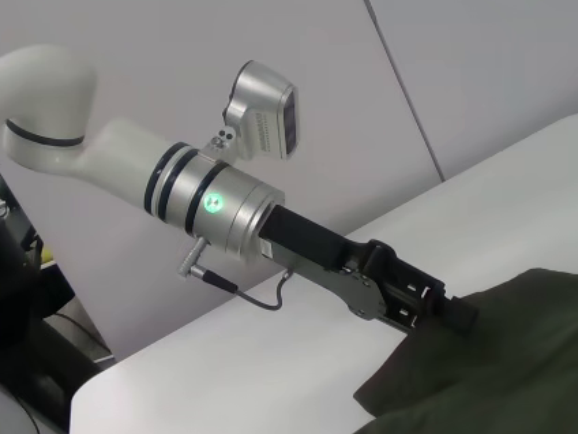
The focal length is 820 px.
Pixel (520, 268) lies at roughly 25.0 inches from the camera.
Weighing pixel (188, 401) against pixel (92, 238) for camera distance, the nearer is pixel (188, 401).
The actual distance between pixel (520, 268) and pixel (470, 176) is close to 8.5 inches.
